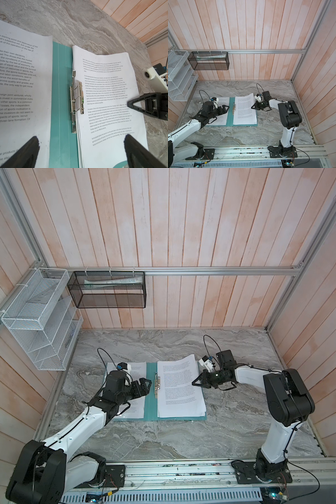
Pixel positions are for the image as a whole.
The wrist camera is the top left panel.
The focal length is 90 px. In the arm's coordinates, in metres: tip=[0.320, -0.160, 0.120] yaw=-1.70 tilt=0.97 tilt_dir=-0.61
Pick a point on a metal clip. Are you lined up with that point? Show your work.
Metal clip: pixel (77, 99)
Going straight down, the gripper lands at: (48, 133)
Error right in the picture ≈ 0.054 m
Error up in the picture ≈ 0.066 m
Picture right, in the arm's axes = (cos(yaw), sin(yaw)) = (cos(-1.70), sin(-1.70)) = (-0.129, -0.992)
Picture up, in the arm's axes = (-sin(yaw), cos(yaw)) = (0.992, -0.129)
Move = error right × picture right + error up × picture up = 0.054 × (-0.129, -0.992) + 0.066 × (0.992, -0.129) = (0.059, -0.062) m
Goal = tip + move = (0.320, -0.160) + (0.059, -0.062) = (0.379, -0.222) m
Length of the move = √(0.059² + (-0.062)²) = 0.086 m
Lined up (within 0.02 m)? 0.086 ≥ 0.02, so no
